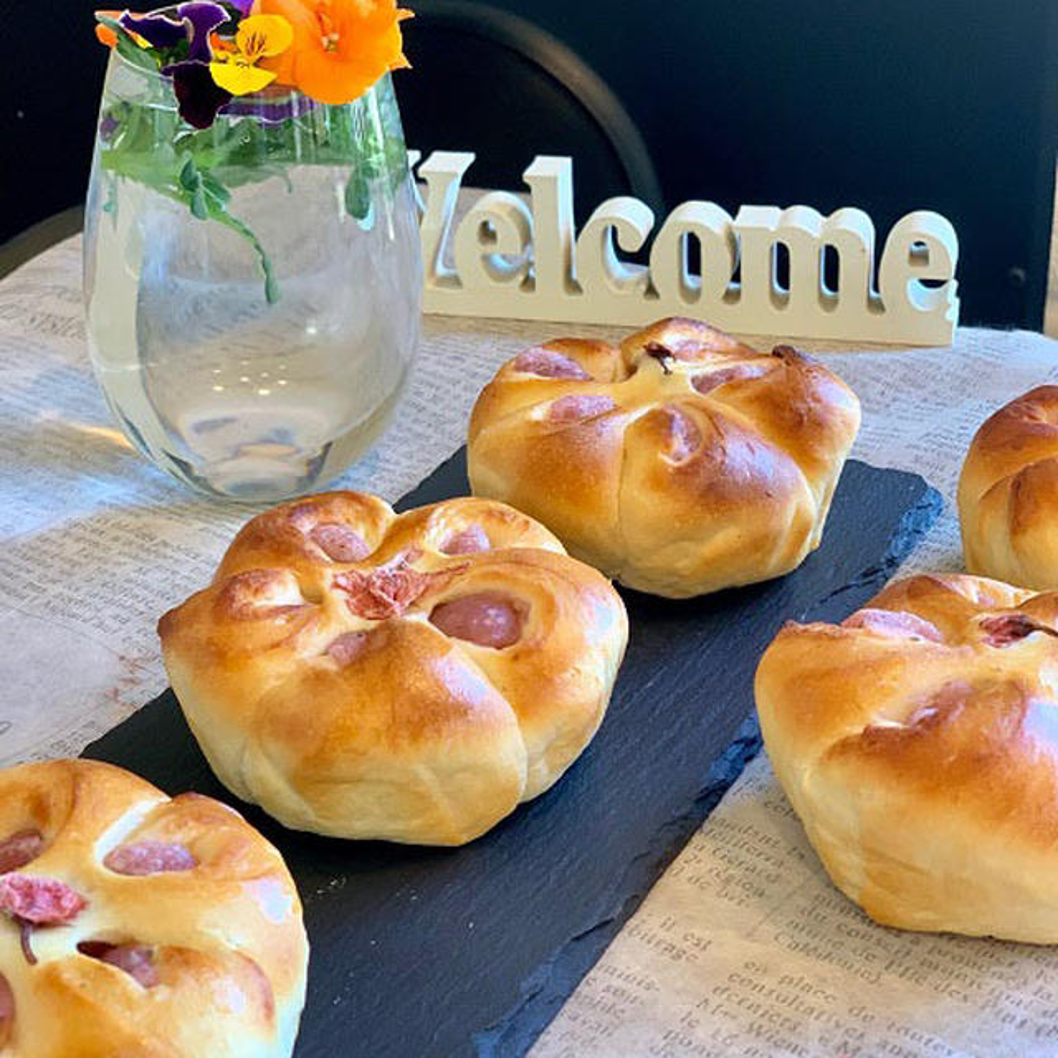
closer to viewer the wooden welcome sign vs the cherry blossom topping at (386, 587): the cherry blossom topping
viewer distance to the glass vase: 0.755 metres
width (the flower-shaped bread roll at (394, 665)): 0.107 metres
width of the glass vase in scene: 0.091 metres
the yellow flower at (250, 52) len: 0.023 metres
max dimension of the cherry blossom topping at (386, 587): 0.026 metres
range to the yellow flower at (250, 52): 0.710 metres
